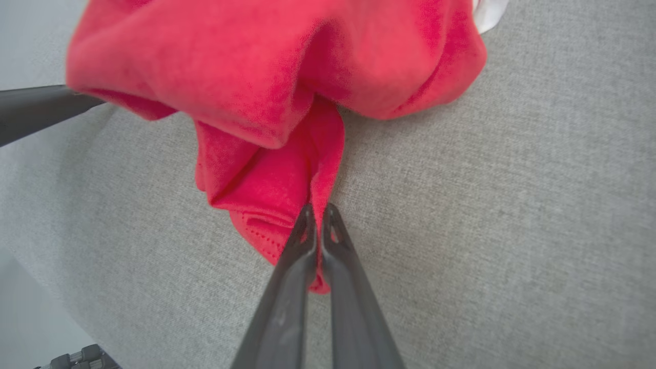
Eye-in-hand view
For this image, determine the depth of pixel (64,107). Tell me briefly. It's about 13.0 centimeters away.
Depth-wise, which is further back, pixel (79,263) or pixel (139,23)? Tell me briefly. That would be pixel (79,263).
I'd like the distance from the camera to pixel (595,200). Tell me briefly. 8.7 centimeters, roughly.
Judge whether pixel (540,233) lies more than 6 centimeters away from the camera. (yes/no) yes
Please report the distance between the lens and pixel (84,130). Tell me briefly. The depth is 17.2 centimeters.
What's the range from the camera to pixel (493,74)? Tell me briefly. 11.1 centimeters.
